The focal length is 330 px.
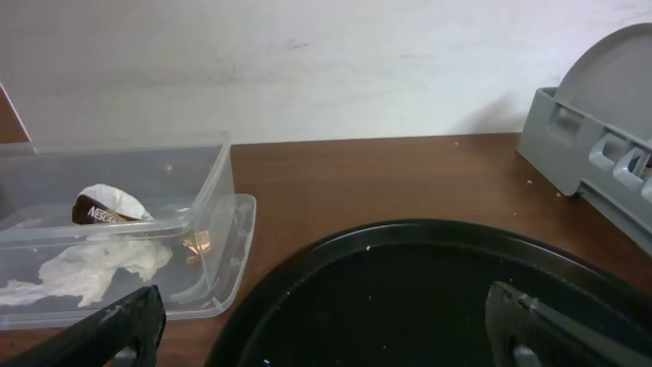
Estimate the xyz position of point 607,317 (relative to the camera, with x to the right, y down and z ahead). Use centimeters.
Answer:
(23.6, 11.2, 27.6)

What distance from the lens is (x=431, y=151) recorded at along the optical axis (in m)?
0.569

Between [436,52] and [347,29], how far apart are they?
0.154 m

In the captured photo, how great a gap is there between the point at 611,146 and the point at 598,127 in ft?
0.085

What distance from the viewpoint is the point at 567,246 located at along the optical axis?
35.7 cm

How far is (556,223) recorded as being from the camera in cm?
39.0

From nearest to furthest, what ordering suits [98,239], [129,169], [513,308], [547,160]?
[513,308] → [98,239] → [129,169] → [547,160]

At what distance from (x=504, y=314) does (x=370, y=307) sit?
0.222m

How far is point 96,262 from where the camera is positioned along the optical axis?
0.294 m

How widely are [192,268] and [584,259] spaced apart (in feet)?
1.277

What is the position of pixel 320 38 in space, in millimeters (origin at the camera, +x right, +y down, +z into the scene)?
(-11, -237, 534)

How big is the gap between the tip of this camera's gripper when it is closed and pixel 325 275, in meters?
0.239

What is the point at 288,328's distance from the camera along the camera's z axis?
276mm

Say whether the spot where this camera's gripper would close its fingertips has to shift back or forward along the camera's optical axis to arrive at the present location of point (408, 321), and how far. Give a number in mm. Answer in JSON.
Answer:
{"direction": "forward", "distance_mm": 184}

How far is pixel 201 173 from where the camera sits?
0.422 meters

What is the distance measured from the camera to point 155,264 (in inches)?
11.70

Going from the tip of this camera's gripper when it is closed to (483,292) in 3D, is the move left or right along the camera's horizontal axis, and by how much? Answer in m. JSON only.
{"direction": "right", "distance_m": 0.145}

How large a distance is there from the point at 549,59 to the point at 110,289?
0.707 m

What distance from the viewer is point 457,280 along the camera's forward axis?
31.6 centimetres

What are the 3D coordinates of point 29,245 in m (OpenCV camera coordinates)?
(-0.223, 0.045, 0.245)

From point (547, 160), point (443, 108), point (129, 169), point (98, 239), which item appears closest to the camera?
point (98, 239)

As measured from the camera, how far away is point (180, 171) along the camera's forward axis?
1.380 feet

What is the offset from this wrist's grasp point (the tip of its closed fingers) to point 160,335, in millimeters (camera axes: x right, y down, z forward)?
(-49, 12, 3)

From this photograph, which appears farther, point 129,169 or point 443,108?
point 443,108

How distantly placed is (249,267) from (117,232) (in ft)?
0.450

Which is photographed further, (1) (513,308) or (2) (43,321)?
(2) (43,321)

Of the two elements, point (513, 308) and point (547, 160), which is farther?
point (547, 160)
